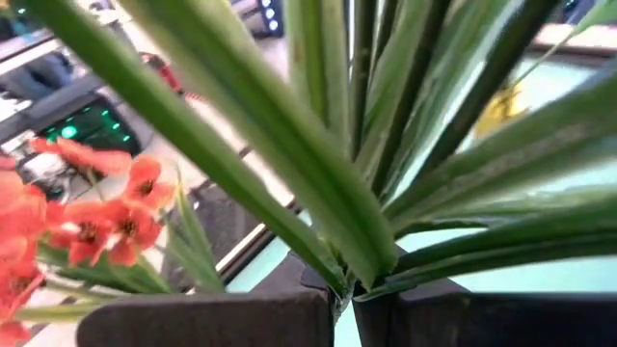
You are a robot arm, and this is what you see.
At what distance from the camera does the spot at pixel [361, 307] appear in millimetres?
79 millimeters

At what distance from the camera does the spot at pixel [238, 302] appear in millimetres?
35 millimeters

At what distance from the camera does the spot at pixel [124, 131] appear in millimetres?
2327 millimeters

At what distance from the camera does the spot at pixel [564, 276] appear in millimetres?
343 millimeters

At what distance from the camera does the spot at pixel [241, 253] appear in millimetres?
468 millimeters

